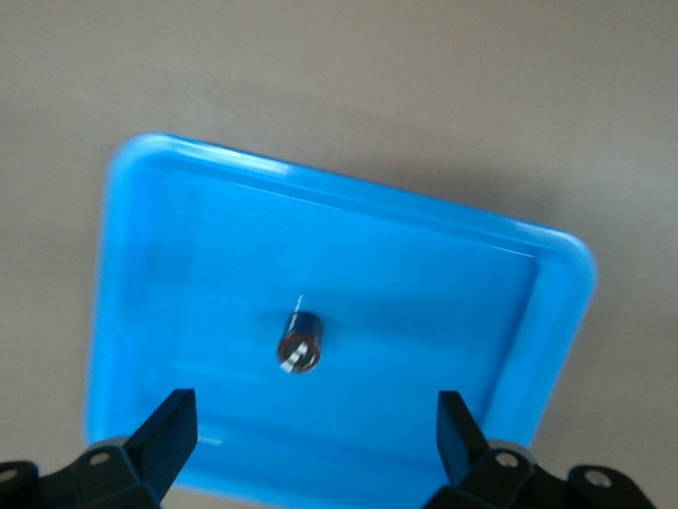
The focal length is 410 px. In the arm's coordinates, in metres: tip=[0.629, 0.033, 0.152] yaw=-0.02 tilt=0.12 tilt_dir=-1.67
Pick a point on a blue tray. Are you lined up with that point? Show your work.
Blue tray: pixel (434, 296)
Spot straight below the gripper: (330, 300)
Gap right in the image ≈ 0.080 m
Gap up in the image ≈ 0.002 m
Image right, in the arm's axes = (cos(yaw), sin(yaw)) = (cos(-0.02), sin(-0.02)) = (1.000, -0.020)
Image up, in the arm's axes = (-sin(yaw), cos(yaw)) = (0.020, 1.000)
Move = gap right · image right + gap up · image up = 0.080 · (1.000, -0.020) + 0.002 · (0.020, 1.000) = (0.080, 0.000) m
Goal = tip + move = (0.629, 0.033) + (0.080, 0.000) = (0.709, 0.033) m
Distance to move = √(0.080² + 0.000²) = 0.080 m
Lined up (within 0.02 m)? 0.080 ≥ 0.02, so no
